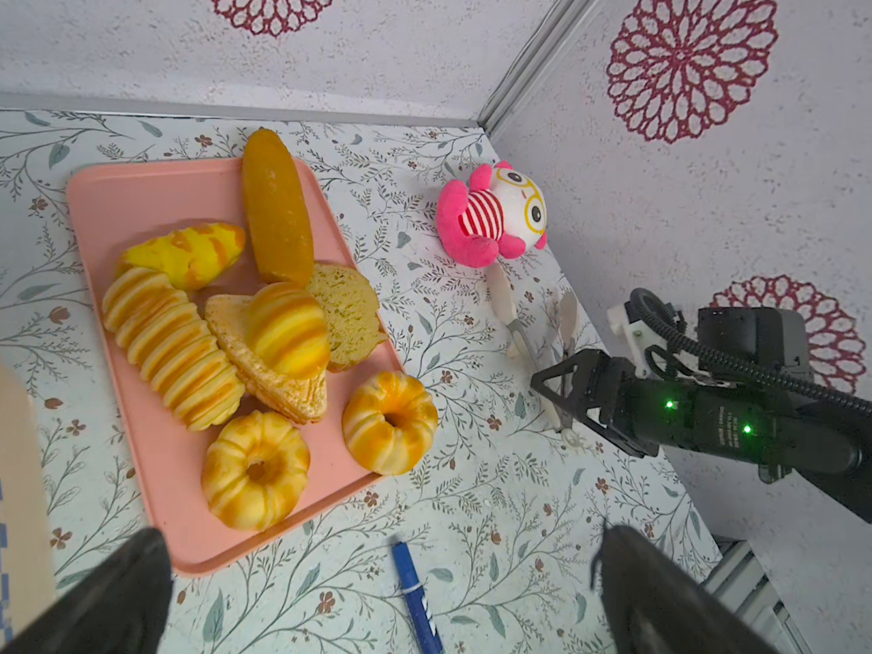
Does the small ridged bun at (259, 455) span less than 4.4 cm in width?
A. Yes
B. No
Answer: B
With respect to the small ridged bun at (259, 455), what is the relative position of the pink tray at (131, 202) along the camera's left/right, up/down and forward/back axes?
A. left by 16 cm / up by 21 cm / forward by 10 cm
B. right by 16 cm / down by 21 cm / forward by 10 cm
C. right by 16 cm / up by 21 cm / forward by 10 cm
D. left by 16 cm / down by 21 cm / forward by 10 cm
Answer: A
